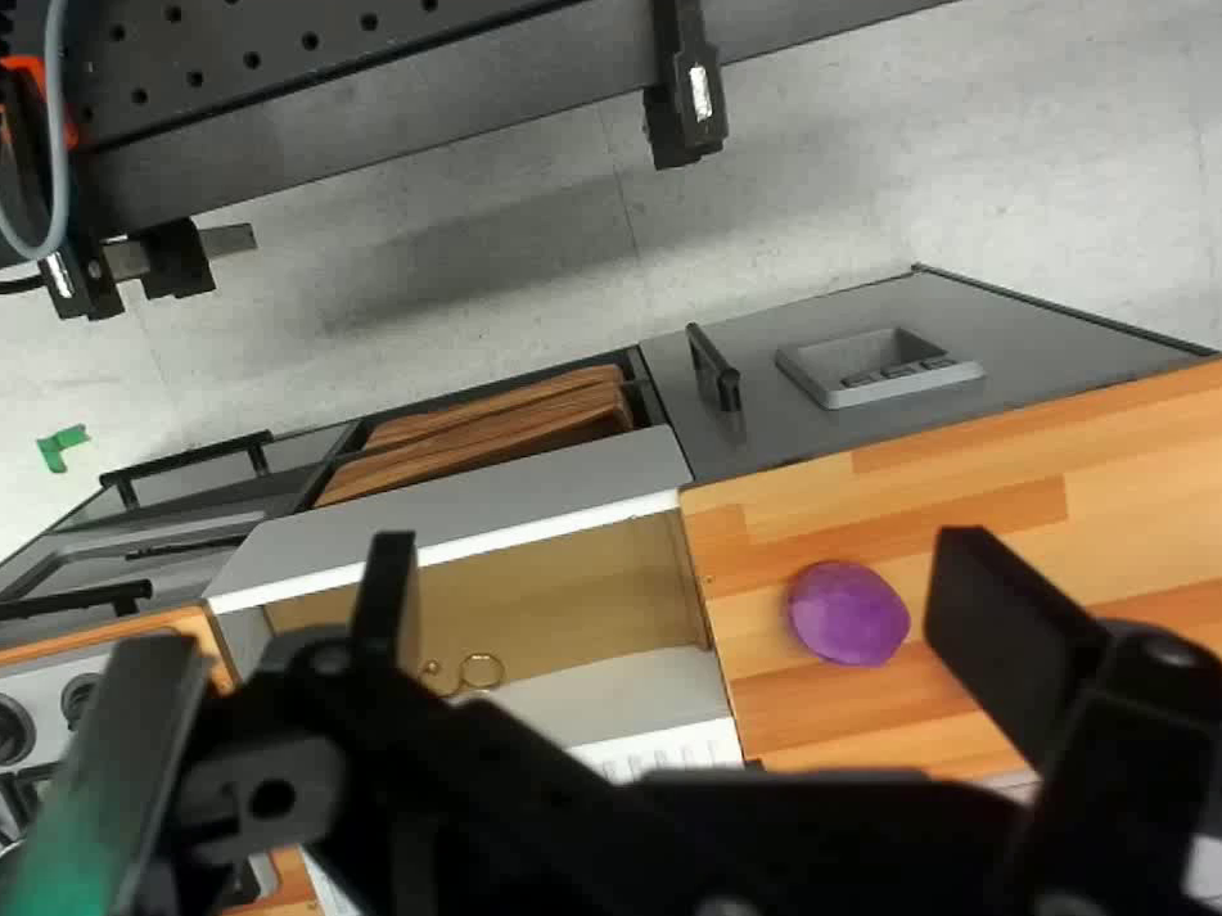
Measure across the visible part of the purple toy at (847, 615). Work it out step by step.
Real span ≈ 6.5 cm
Opposite edges: (847, 560), (847, 667)
Span in the image = 667 − 560 = 107 px
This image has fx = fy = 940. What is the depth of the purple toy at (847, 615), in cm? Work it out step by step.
Distance from the camera = focal length × real span / span in the image = 940 × 6.5 / 107 = 57.1 cm
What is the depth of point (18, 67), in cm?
45.4
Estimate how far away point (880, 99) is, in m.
1.072
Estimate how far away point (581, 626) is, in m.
0.723
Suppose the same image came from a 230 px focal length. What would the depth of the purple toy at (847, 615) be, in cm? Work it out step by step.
Distance from the camera = focal length × real span / span in the image = 230 × 6.5 / 107 = 14.0 cm
